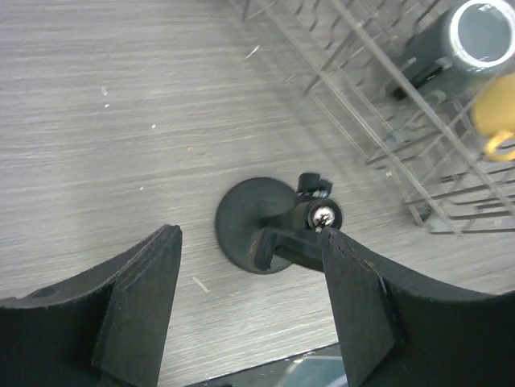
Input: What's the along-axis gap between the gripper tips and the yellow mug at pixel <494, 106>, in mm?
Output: Still 239 mm.
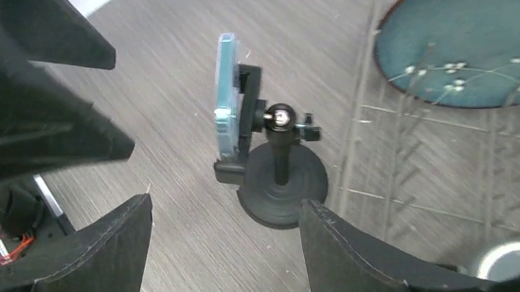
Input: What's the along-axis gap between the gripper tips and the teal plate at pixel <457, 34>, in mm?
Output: Still 246 mm.
